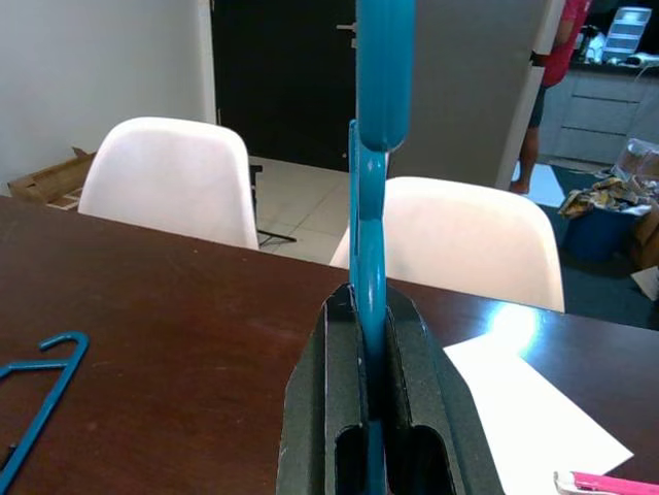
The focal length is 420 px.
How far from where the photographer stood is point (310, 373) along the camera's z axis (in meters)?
0.08

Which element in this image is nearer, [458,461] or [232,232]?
[458,461]

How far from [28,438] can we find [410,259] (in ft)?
1.39

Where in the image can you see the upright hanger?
(370,206)

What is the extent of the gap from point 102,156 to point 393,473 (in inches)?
29.19

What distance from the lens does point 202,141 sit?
0.65 metres

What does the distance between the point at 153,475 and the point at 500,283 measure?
43.1 centimetres

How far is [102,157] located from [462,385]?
0.74m

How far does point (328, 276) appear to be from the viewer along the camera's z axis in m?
0.46

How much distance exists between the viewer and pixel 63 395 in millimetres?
290

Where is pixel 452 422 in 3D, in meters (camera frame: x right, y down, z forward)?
(0.020, 0.029, 0.067)

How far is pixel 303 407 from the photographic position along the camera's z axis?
69 millimetres

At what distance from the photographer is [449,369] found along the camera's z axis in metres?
0.08

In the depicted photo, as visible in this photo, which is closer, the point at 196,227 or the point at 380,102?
the point at 380,102

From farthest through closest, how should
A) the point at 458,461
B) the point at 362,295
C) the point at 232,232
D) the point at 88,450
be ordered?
the point at 232,232 > the point at 88,450 > the point at 362,295 > the point at 458,461

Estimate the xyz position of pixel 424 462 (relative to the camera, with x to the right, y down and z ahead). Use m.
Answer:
(0.015, 0.036, 0.066)

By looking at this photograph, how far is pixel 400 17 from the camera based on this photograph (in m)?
0.07

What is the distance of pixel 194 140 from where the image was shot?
2.144ft
